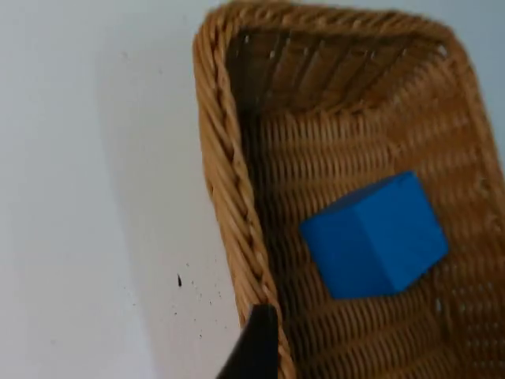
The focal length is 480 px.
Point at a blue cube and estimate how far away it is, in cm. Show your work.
Pixel: (373, 234)
Edge pixels: (319, 269), (434, 214)
Apparent size = √((434 - 319)² + (269 - 214)²) = 127 px
Actual size ≈ 6.8 cm
Distance from the camera = focal length · actual size / apparent size = 480 · 6.8 / 127 = 25.7 cm
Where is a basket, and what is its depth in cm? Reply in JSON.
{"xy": [237, 204], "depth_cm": 19.6}
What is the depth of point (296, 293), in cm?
26.9
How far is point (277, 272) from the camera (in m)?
0.267
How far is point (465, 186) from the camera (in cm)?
29.3
